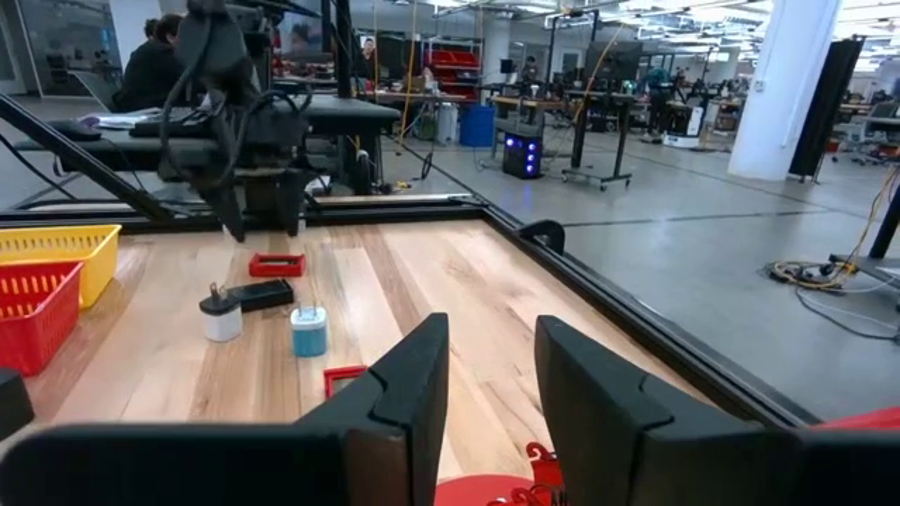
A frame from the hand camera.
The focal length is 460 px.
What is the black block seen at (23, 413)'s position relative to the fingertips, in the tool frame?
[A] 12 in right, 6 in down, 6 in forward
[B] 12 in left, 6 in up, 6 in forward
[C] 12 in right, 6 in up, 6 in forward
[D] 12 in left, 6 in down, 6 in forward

[D] 12 in left, 6 in down, 6 in forward

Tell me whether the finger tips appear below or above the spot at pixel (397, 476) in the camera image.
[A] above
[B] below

[A] above

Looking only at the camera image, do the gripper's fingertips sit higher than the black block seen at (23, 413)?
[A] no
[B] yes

[B] yes

